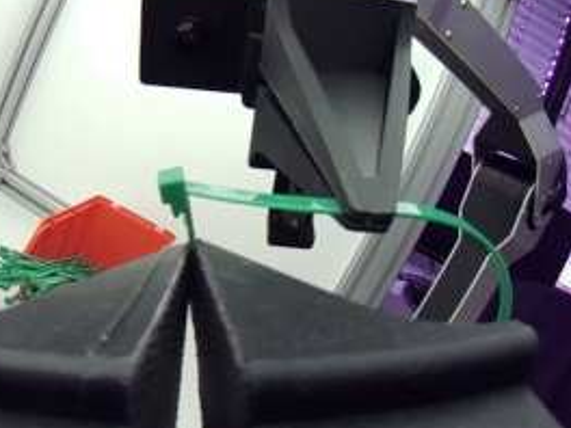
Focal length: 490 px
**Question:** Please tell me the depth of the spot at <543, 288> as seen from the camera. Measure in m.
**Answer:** 0.952 m

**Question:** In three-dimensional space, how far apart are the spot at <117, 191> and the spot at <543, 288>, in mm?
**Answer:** 892 mm

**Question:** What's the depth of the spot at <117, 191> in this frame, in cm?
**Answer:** 84.2 cm

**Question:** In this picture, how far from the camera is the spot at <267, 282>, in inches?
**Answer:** 3.0 in

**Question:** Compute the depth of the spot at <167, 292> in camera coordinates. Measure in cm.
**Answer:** 7.1 cm

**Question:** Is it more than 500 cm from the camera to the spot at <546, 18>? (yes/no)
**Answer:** No

